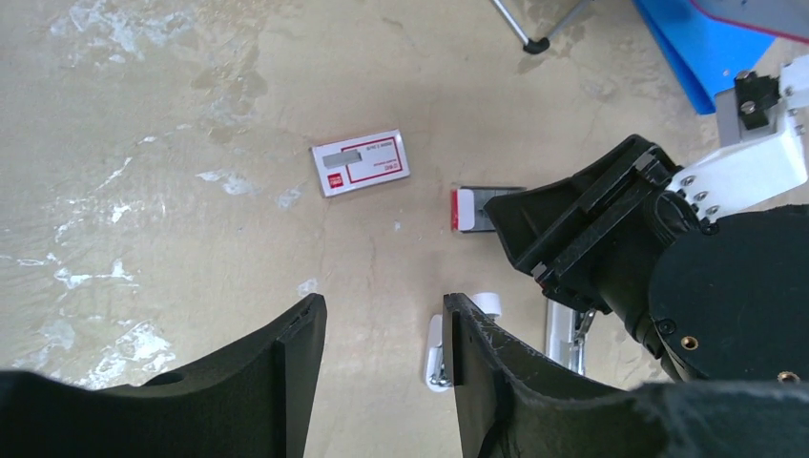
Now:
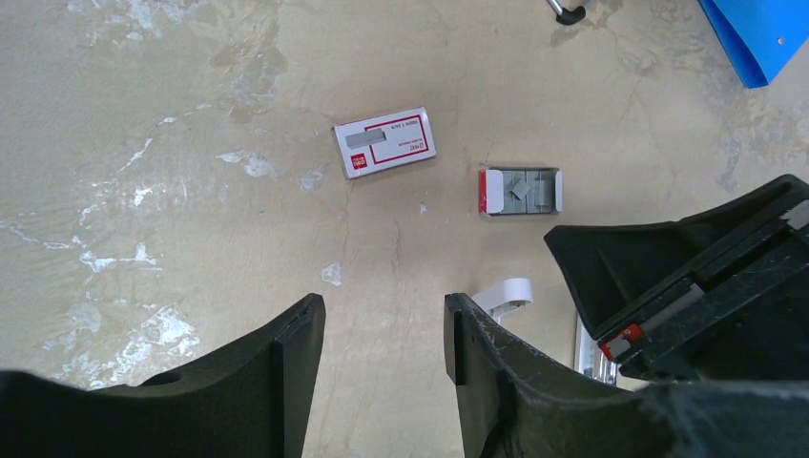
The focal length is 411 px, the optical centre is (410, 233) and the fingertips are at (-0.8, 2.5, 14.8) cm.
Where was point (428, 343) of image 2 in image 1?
[403, 357]
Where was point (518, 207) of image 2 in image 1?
[488, 224]
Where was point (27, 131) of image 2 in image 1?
[4, 149]
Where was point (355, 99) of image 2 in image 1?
[332, 121]
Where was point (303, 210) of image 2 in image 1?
[281, 227]
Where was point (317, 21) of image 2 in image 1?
[296, 47]
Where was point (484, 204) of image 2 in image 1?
[455, 222]
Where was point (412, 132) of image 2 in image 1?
[387, 153]
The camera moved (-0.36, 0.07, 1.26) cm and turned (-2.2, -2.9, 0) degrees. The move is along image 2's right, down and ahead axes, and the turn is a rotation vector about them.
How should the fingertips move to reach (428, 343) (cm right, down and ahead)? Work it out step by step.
In image 1: (403, 357)
Lens distortion: small
With the camera's turn undone = (403, 357) rotated by (2.2, 2.9, 0) degrees = (424, 340)
Disparity in x = 424 − 428 = -4 px, too small to triangulate
Estimated depth ≈ 32.9 cm
Right of the camera = (x − centre x) × depth ÷ focal length = (428 − 410) × 32.9 ÷ 411 = 1.4 cm
Down from the camera = (y − centre y) × depth ÷ focal length = (343 − 233) × 32.9 ÷ 411 = 8.8 cm
Offset = (right, down, depth) − fingertips = (1.4, 8.8, 32.9) − (-0.8, 2.5, 14.8) = (2.2, 6.3, 18.1) cm
Between the fingers? no
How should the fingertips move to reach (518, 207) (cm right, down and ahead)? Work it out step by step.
In image 1: (488, 224)
Lens distortion: small
With the camera's turn undone = (488, 224) rotated by (2.2, 2.9, 0) degrees = (510, 208)
Disparity in x = 510 − 518 = -8 px, too small to triangulate
Estimated depth ≈ 33.6 cm
Right of the camera = (x − centre x) × depth ÷ focal length = (518 − 410) × 33.6 ÷ 411 = 8.8 cm
Down from the camera = (y − centre y) × depth ÷ focal length = (207 − 233) × 33.6 ÷ 411 = -2.1 cm
Offset = (right, down, depth) − fingertips = (8.8, -2.1, 33.6) − (-0.8, 2.5, 14.8) = (9.6, -4.6, 18.8) cm
Between the fingers? no
